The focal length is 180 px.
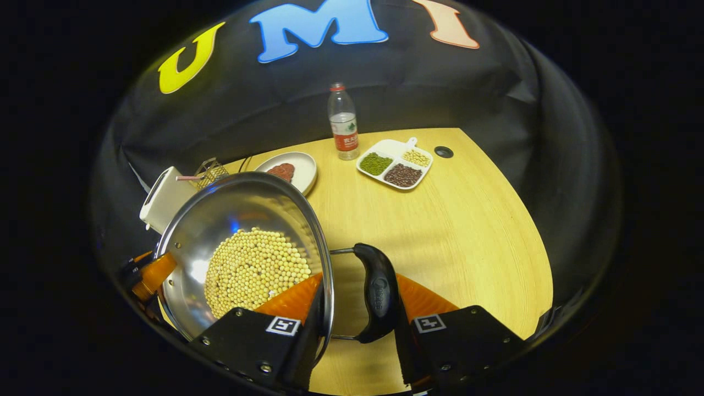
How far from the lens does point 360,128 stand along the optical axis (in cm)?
51.9

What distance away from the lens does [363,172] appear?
0.419 meters

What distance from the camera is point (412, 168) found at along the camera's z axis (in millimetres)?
385

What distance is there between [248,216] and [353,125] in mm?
315

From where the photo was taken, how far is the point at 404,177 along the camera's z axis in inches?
14.63

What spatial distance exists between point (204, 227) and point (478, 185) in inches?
21.39

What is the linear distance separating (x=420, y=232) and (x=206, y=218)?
35.1cm

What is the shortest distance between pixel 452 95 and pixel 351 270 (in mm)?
606

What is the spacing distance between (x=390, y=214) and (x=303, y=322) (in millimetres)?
286

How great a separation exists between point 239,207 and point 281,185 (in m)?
0.092

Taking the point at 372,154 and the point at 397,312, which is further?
the point at 372,154

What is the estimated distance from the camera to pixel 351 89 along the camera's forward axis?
1.308 feet

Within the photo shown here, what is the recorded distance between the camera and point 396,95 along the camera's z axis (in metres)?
0.415

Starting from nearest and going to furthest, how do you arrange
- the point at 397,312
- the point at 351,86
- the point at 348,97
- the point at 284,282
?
the point at 397,312 < the point at 284,282 < the point at 348,97 < the point at 351,86

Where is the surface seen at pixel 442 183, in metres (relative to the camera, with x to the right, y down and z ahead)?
(0.201, -0.048, 0.360)

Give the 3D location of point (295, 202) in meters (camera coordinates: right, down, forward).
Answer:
(-0.050, 0.000, 0.148)

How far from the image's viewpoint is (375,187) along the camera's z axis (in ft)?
1.253

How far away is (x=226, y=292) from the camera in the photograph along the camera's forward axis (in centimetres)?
15.0

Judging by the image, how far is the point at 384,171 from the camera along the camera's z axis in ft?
1.255

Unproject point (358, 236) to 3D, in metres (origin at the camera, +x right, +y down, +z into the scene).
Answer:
(0.009, 0.071, 0.314)

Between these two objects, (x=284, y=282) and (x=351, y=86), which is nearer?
(x=284, y=282)

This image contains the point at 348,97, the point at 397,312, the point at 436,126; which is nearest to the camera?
the point at 397,312

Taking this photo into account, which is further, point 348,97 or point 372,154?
point 372,154
